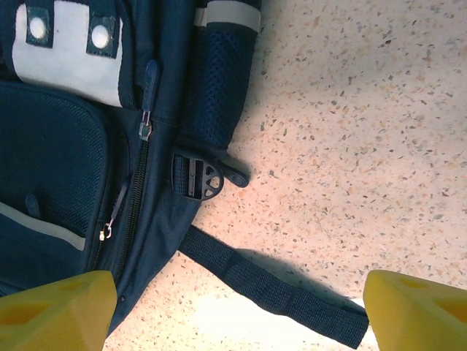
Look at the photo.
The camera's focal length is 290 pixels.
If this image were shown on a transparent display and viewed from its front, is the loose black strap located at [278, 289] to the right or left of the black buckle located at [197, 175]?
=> right
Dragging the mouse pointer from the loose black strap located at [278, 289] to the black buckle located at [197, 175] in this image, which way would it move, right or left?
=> left
